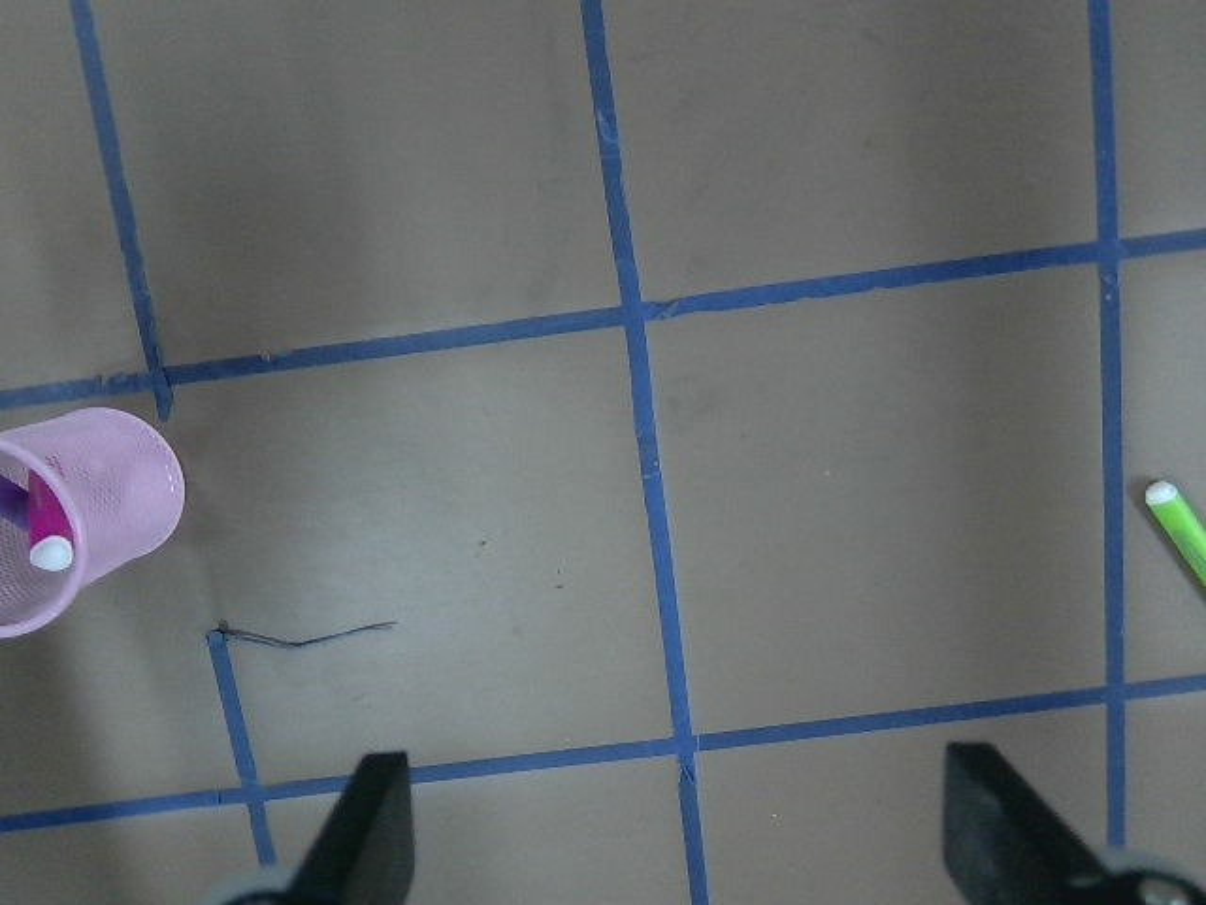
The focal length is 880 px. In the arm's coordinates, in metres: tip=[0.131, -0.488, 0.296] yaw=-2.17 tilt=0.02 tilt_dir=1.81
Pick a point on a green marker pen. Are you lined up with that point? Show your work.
Green marker pen: at (1165, 500)
Where the gripper would land: (639, 489)
Gap right in the image: about 0.267 m
Gap up in the image: about -0.009 m
Image right, in the arm's axes = (cos(yaw), sin(yaw)) = (cos(-2.17), sin(-2.17)) = (-0.564, -0.826)
Image up, in the arm's axes = (-sin(yaw), cos(yaw)) = (0.826, -0.564)
Move = gap right * image right + gap up * image up = 0.267 * (-0.564, -0.826) + (-0.009) * (0.826, -0.564) = (-0.158, -0.215) m
Goal = tip + move = (0.131, -0.488) + (-0.158, -0.215) = (-0.027, -0.703) m
Distance to move = sqrt((-0.158)^2 + (-0.215)^2) = 0.267 m
Lined up (within 0.02 m)? 0.267 >= 0.02, so no
